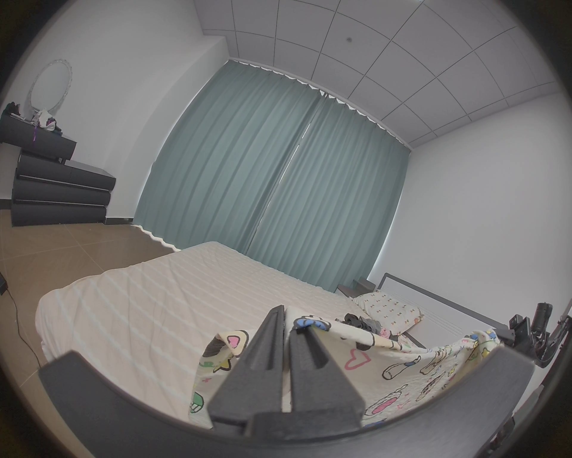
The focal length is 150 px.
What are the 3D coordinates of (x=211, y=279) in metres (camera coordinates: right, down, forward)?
(-0.400, 0.277, 0.771)

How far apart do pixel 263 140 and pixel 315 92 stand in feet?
3.743

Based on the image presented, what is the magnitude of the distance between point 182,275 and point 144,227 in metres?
1.695

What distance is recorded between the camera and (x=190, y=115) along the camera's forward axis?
5.220 ft

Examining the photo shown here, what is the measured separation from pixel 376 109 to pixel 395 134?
52.8 cm

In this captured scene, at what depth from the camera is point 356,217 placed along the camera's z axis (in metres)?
1.891

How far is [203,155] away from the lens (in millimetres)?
1654

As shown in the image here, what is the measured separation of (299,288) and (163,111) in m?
2.513

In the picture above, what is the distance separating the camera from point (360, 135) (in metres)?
1.861

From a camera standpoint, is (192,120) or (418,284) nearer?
(418,284)

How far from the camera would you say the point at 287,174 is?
5.819 feet

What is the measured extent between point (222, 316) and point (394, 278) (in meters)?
1.792

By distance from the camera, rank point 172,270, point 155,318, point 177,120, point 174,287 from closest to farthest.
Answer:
point 155,318
point 174,287
point 172,270
point 177,120

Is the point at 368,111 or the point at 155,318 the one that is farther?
the point at 368,111

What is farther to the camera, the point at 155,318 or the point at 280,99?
the point at 280,99

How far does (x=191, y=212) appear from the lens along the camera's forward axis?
1679mm

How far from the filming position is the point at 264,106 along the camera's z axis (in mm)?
1696

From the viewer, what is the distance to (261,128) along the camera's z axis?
1709 mm

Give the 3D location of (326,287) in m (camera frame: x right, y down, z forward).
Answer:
(0.538, 0.768, 1.886)

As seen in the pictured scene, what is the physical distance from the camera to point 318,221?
1840 millimetres

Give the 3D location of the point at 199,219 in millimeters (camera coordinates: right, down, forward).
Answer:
(-1011, -113, 1693)

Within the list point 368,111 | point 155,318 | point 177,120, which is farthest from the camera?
point 368,111

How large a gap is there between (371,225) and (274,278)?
4.914 feet
